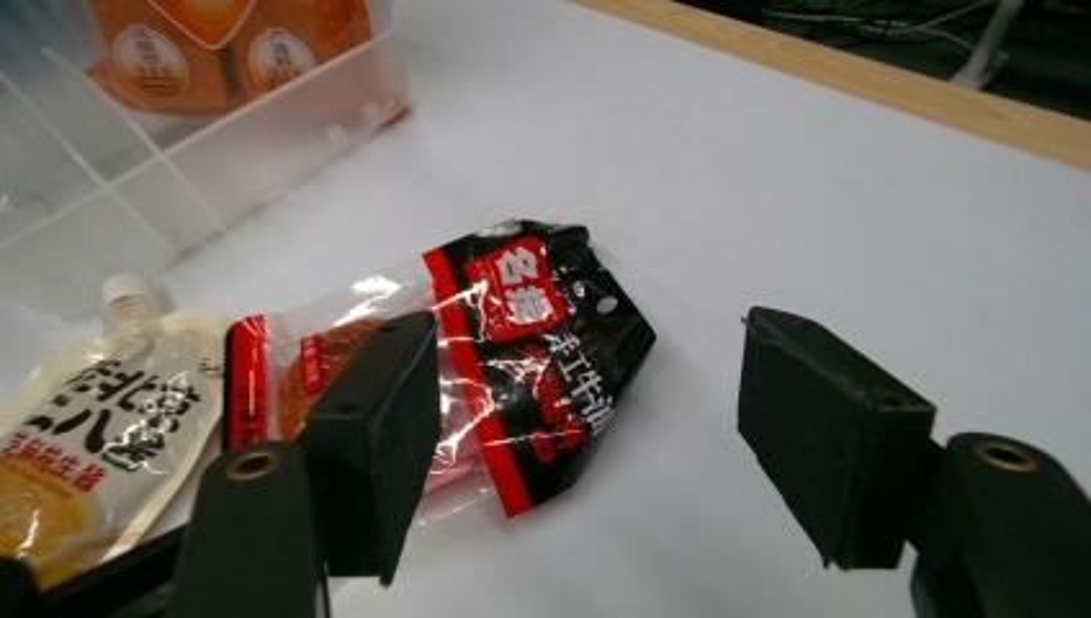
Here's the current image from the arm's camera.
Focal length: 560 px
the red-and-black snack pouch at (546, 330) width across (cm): 6.6
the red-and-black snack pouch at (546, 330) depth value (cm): 20.4
